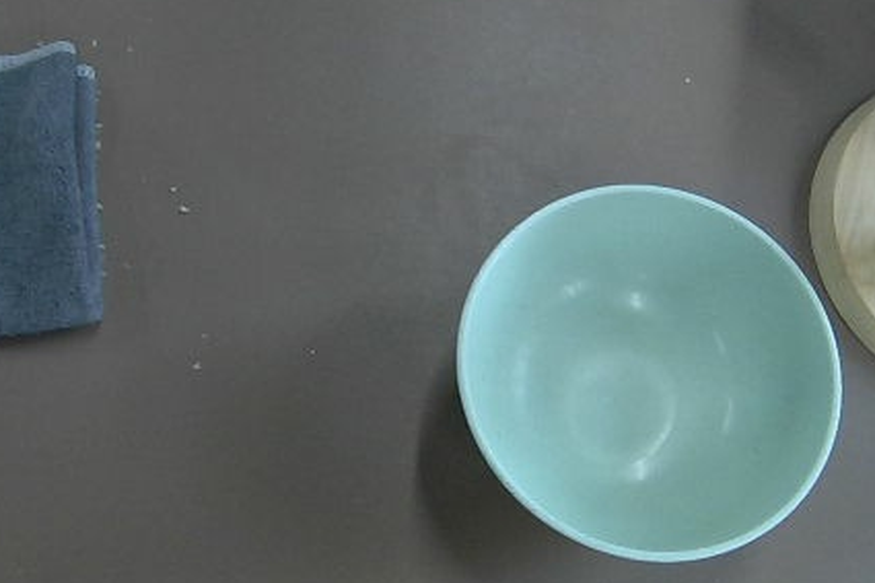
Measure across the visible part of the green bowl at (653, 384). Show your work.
True size: about 13.3 cm
Opposite edges: (510, 233), (788, 511)
Apparent size = sqrt((788 - 510)^2 + (511 - 233)^2) = 393 px
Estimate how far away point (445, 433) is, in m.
0.376
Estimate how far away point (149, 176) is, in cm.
39.9
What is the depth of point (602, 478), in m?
0.361
